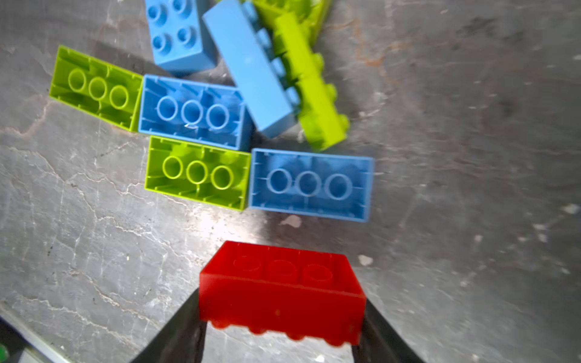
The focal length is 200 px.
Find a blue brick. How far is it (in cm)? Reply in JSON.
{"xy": [299, 183], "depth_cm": 11.4}
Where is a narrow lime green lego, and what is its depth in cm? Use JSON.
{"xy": [100, 88], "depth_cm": 13.1}
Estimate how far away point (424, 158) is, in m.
0.12
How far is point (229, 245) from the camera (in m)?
0.09
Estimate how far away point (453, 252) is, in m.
0.12
